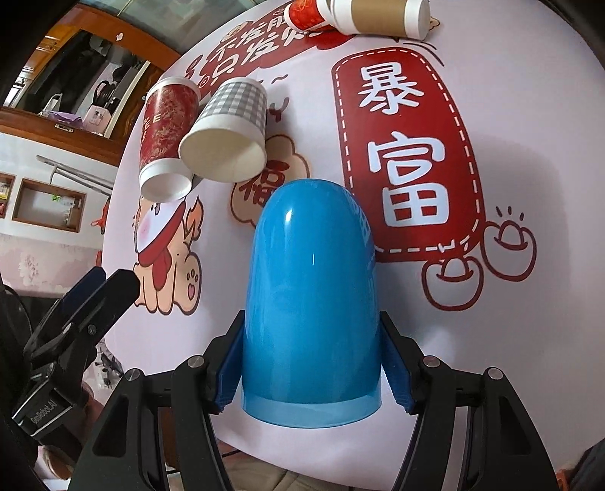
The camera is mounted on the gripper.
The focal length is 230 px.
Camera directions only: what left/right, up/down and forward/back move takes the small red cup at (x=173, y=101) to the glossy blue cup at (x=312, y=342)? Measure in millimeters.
169 mm to the right, 220 mm down and 116 mm back
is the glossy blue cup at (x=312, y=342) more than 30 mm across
yes
